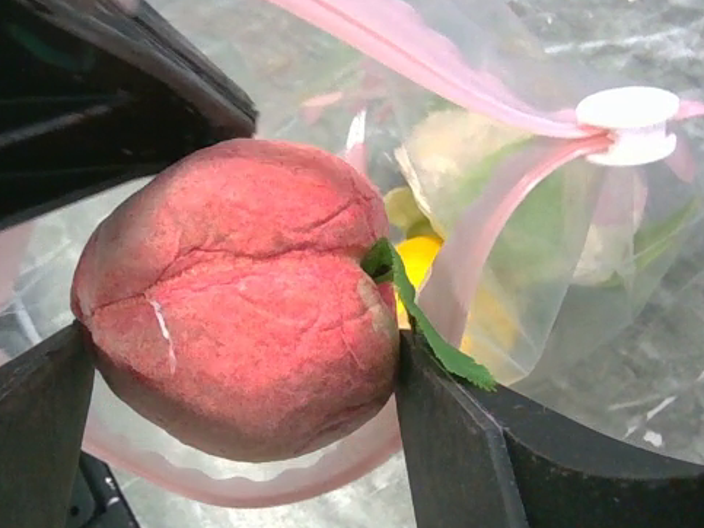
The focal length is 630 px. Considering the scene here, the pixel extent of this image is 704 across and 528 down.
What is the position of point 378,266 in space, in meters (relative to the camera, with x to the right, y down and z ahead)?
(0.005, 0.000, 0.132)

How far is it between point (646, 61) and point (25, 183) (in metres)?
0.362

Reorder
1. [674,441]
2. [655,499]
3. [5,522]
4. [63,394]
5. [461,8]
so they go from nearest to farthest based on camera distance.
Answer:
[655,499] → [5,522] → [63,394] → [674,441] → [461,8]

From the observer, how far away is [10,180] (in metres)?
0.125

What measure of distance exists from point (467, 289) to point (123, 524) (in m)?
0.318

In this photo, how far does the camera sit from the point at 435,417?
0.115 meters

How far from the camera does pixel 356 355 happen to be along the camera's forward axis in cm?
12.2

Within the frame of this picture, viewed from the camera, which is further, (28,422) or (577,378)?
(577,378)

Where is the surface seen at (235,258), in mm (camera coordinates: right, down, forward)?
(-23, -1, 120)

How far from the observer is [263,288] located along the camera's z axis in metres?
0.118

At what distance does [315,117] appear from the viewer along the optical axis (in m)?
0.419

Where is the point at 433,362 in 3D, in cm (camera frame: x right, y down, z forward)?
(1.5, 1.8, 12.1)

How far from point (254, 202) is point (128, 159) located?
38 mm

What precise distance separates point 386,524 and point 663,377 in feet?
0.514

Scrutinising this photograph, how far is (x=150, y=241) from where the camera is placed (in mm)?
120

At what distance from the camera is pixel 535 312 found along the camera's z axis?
331mm

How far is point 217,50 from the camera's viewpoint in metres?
0.463

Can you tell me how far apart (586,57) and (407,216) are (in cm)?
15.6

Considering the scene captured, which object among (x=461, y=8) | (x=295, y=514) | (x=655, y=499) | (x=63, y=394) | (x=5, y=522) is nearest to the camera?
(x=655, y=499)

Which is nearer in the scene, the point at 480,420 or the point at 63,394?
the point at 480,420

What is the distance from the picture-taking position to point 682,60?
1.243 feet

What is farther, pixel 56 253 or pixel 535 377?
pixel 56 253

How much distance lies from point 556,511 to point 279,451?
6.6 centimetres
